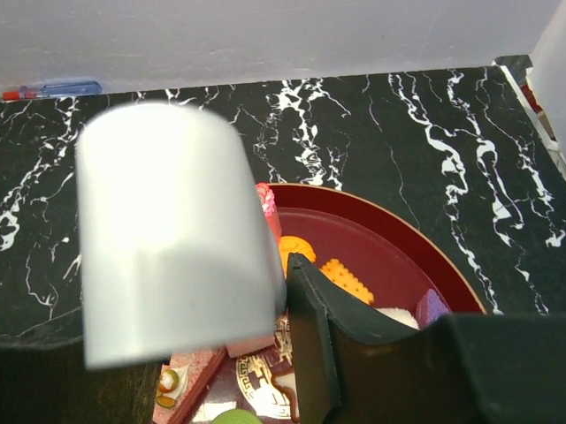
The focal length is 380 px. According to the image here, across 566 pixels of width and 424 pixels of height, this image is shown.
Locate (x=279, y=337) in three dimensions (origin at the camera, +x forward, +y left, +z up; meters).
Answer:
(0.295, 0.004, -0.097)

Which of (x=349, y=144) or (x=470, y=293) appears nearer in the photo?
(x=470, y=293)

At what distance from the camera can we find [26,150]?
15.46 inches

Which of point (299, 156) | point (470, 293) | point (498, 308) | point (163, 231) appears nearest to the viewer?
point (163, 231)

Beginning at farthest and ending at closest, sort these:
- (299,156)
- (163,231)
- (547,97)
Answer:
(547,97), (299,156), (163,231)

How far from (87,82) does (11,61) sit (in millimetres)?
85

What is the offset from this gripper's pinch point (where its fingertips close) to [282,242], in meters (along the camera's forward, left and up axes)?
(0.170, -0.019, -0.006)

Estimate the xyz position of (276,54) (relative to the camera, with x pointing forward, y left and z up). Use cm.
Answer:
(44.1, 0.9, 18.1)

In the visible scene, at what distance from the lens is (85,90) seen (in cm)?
44.2

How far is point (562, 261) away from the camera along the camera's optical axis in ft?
1.119

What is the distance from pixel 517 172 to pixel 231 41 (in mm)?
326

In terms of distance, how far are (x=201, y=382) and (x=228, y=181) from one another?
0.675 ft

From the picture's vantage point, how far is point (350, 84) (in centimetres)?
45.3

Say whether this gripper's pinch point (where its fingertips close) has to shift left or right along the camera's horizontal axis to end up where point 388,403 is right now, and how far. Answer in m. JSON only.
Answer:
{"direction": "right", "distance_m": 0.033}

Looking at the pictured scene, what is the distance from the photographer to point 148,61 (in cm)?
43.2

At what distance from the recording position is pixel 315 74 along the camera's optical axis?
1.515 feet

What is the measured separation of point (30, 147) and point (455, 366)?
1.547 ft

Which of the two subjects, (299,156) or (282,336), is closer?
(282,336)

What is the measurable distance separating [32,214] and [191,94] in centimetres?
21.5

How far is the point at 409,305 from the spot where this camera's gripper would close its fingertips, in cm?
21.1

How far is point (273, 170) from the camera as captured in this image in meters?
0.386

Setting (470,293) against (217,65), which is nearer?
(470,293)

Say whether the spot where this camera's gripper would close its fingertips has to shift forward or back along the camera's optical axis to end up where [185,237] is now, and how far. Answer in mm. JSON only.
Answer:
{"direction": "back", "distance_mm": 64}

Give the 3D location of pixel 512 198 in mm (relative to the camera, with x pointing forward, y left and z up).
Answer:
(374, -214, 13)

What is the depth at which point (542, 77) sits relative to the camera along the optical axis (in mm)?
483

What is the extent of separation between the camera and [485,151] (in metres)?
0.404

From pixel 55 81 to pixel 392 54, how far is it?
405 mm
